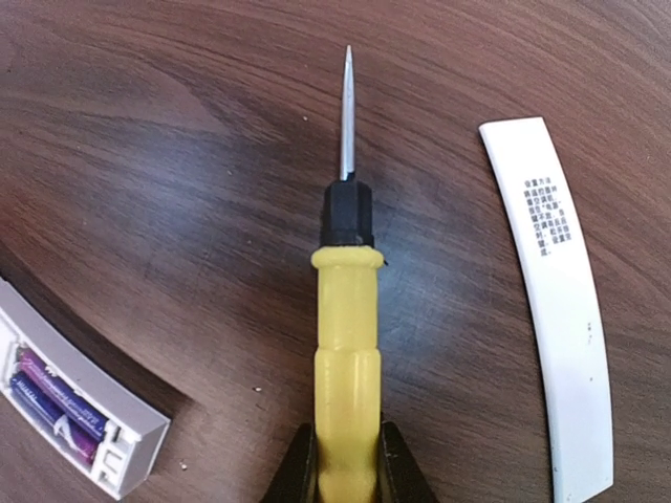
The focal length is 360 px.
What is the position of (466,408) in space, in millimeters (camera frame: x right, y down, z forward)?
(41, 52, 104)

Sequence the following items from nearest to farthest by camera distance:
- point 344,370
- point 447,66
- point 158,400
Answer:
point 344,370
point 158,400
point 447,66

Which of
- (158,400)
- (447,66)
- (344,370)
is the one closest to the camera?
(344,370)

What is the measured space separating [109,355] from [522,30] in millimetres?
223

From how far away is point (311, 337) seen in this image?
0.109 metres

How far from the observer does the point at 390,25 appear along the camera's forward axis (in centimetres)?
13.0

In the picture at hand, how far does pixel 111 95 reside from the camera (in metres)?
0.125

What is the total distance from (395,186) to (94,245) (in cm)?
11.4

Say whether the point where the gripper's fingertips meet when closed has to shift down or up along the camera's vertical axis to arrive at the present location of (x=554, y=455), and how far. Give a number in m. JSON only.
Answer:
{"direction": "down", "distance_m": 0.021}

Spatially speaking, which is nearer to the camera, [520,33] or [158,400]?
[158,400]

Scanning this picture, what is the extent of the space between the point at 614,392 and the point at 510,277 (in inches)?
2.75

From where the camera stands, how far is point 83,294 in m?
0.110

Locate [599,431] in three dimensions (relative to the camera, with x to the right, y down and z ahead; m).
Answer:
(0.098, 0.069, 0.098)

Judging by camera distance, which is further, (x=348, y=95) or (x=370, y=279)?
(x=348, y=95)

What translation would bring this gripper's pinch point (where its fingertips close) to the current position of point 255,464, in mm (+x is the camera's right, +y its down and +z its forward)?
(-30, 17, 9)

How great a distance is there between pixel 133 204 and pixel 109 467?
92mm

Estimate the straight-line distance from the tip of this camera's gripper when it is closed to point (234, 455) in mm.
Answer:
41

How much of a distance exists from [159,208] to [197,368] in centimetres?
5.8

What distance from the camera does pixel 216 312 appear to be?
0.360ft

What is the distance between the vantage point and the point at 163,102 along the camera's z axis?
12.4 cm

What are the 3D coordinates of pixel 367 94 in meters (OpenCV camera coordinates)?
(0.010, -0.057, 0.123)

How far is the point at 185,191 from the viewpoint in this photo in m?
0.117

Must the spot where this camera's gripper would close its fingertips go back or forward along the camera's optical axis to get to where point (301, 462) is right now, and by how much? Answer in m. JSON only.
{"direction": "back", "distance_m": 0.022}

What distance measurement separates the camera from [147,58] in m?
0.128

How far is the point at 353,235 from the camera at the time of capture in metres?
0.087

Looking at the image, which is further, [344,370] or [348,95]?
[348,95]
